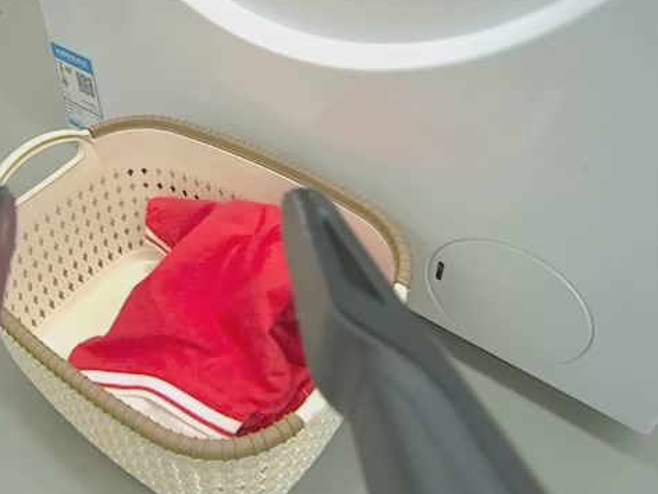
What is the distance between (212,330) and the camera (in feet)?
1.545

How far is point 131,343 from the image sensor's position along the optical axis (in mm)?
473

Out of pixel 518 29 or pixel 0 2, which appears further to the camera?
pixel 0 2

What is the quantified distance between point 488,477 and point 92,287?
1.767 feet

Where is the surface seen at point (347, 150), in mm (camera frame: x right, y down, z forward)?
(11, -69, 498)

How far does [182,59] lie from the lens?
20.78 inches

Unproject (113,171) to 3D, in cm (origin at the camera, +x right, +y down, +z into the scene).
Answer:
(-17.9, -6.4, 54.7)

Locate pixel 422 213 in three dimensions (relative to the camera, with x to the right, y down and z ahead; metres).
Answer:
(0.059, -0.025, 0.499)

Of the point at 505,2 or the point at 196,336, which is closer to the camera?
the point at 505,2

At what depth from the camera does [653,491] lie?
513 mm

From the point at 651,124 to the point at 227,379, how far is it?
0.898 feet

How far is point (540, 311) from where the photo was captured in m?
0.499

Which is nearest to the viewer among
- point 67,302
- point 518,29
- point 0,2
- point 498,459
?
point 498,459

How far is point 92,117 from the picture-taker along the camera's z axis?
654mm

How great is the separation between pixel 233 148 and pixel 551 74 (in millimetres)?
224

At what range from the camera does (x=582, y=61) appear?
1.255 ft

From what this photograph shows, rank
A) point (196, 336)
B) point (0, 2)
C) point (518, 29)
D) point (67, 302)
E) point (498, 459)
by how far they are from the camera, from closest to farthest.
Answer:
point (498, 459), point (518, 29), point (196, 336), point (67, 302), point (0, 2)

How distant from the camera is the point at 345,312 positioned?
0.094 metres

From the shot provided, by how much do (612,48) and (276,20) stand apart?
0.690 ft

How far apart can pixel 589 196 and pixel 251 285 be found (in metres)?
0.200

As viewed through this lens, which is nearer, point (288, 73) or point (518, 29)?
point (518, 29)

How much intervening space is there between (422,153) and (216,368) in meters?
0.194

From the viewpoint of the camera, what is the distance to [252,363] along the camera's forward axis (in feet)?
1.496
